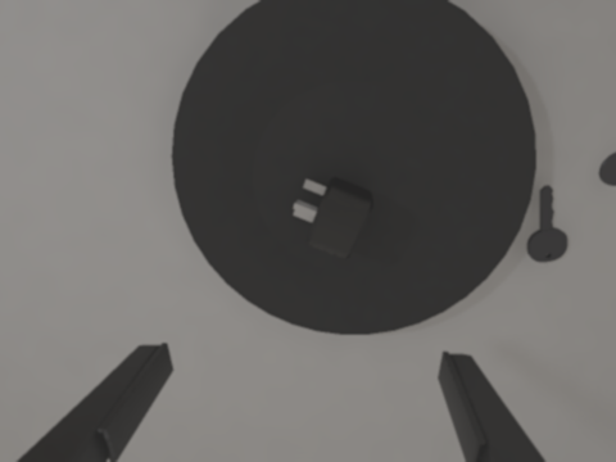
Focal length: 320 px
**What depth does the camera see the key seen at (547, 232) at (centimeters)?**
21.8 centimeters.

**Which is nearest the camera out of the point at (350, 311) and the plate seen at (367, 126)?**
The plate seen at (367, 126).

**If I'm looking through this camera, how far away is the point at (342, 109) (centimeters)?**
21.0 centimeters.

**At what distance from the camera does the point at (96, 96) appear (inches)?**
9.4 inches.

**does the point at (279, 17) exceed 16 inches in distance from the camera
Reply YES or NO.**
NO.

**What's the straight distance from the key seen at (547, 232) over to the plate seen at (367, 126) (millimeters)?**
152 millimeters.

